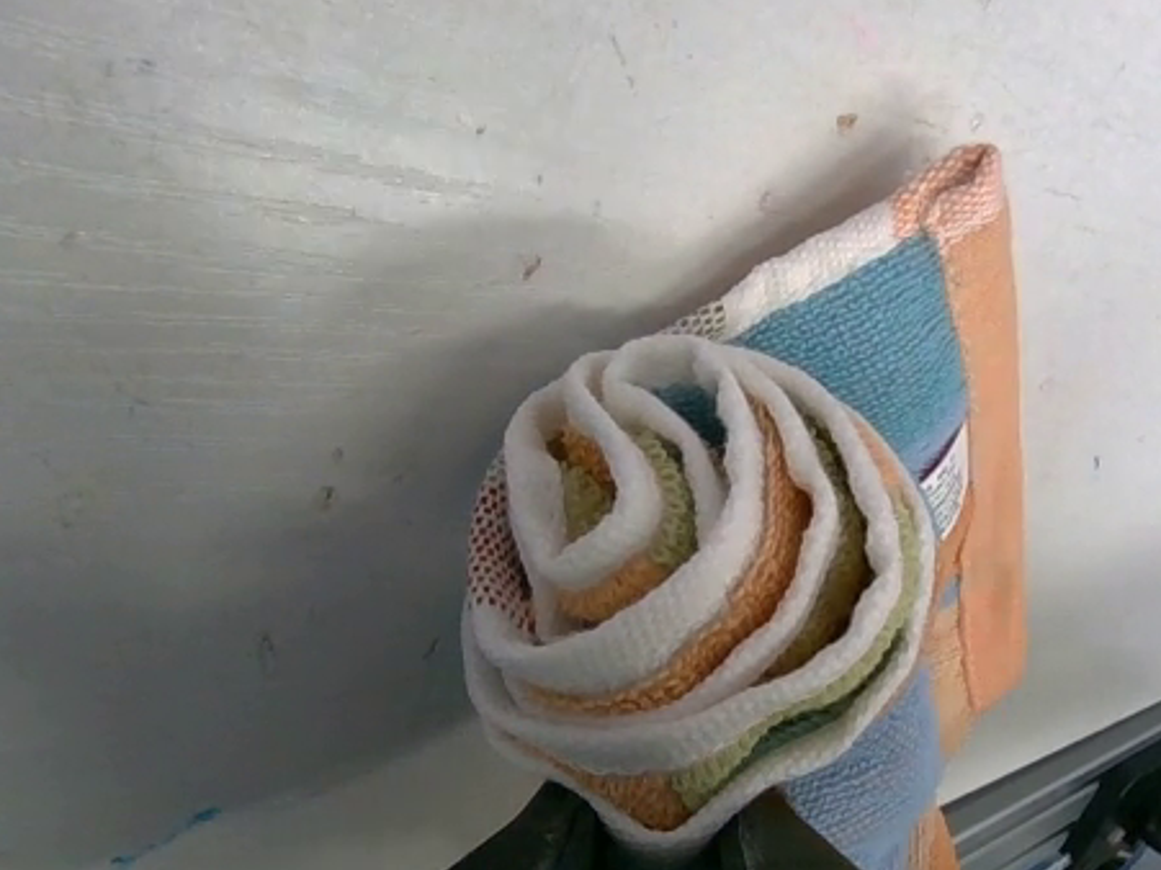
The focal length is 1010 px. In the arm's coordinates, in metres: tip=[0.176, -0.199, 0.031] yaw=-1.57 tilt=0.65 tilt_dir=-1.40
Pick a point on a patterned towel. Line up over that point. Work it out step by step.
Patterned towel: pixel (709, 567)
Where the gripper would land: (586, 642)
Error right in the image ≈ -0.006 m, ignoring height (the point only appears right of the landing spot because of the viewpoint)
Error up in the image ≈ 0.049 m
Image right, in the arm's axes = (cos(yaw), sin(yaw)) = (cos(-1.57), sin(-1.57)) = (0.001, -1.000)
Image up, in the arm's axes = (-sin(yaw), cos(yaw)) = (1.000, 0.001)
Move = error right × image right + error up × image up = -0.006 × (0.001, -1.000) + 0.049 × (1.000, 0.001) = (0.049, 0.006) m
Target = tip + move = (0.176, -0.199) + (0.049, 0.006) = (0.225, -0.193) m
Distance to move = √(0.049² + 0.006²) = 0.049 m
Already lined up (within 0.02 m)? 0.049 ≥ 0.02, so no
